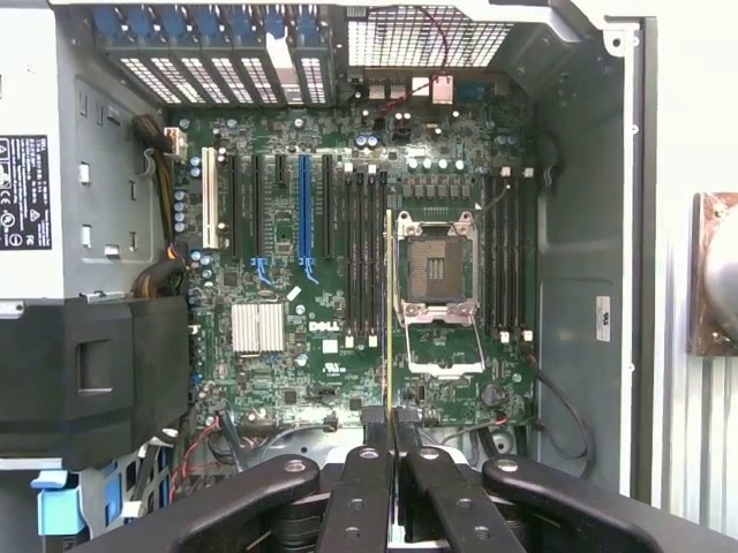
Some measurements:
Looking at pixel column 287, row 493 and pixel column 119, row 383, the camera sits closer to pixel column 287, row 493.
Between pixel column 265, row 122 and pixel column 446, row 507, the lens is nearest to pixel column 446, row 507.
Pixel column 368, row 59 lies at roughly 35.3 cm from the camera.
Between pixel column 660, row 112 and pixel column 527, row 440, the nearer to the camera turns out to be pixel column 660, row 112.
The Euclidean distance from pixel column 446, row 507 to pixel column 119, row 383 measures 26.0 cm.
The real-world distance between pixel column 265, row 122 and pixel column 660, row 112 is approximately 29.7 cm.
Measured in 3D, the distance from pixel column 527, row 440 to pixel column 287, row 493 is 38.8 cm.
